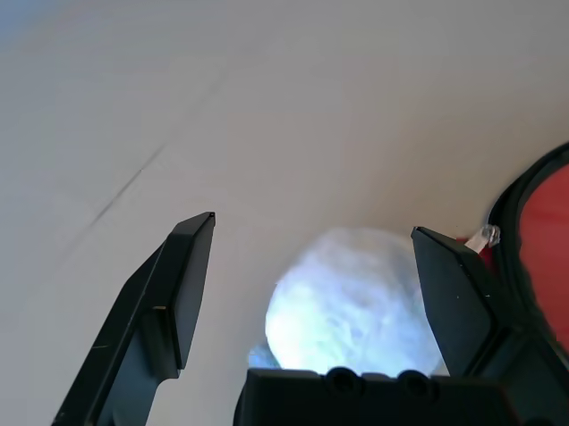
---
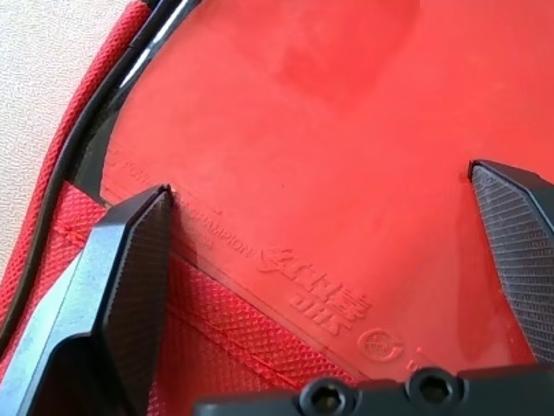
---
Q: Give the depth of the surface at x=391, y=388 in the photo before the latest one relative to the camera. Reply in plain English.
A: Its depth is about 5.9 cm.
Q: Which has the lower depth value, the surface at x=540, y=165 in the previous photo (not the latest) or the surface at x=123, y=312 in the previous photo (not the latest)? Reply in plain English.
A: The nearer one is the surface at x=123, y=312 in the previous photo (not the latest).
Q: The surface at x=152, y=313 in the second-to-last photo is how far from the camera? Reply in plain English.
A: About 7.6 cm.
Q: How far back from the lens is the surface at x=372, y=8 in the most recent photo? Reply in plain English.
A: 14.4 cm.
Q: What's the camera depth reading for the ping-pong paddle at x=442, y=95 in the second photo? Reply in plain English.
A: Somewhere near 13.6 cm.
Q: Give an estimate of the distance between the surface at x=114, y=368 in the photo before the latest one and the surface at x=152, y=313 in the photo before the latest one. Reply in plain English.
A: They're about 1.4 cm apart.
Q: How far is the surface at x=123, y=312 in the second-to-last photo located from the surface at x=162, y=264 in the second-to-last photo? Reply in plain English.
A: Approximately 1.7 cm.
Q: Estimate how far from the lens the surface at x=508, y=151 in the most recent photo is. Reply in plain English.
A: I'd estimate 13.1 cm.
